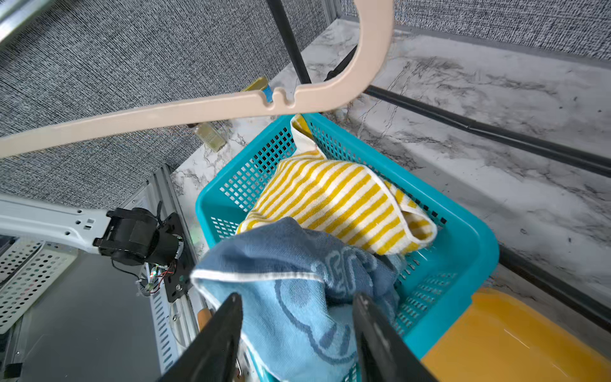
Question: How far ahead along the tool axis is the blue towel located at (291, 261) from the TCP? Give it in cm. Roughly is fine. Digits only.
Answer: 10

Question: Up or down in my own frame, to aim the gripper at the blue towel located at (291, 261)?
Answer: down

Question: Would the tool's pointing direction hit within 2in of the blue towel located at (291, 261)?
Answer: no

